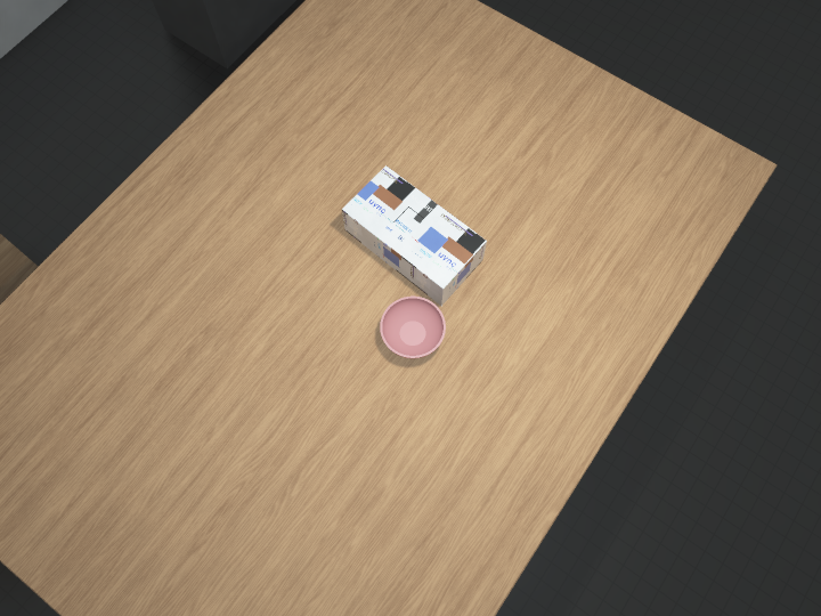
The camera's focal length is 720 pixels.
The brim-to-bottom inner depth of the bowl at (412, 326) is 3.3 cm.
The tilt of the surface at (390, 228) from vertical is 90°.
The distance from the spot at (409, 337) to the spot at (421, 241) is 16.2 cm.
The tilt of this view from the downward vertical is 21°.
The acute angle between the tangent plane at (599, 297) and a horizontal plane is 0°.
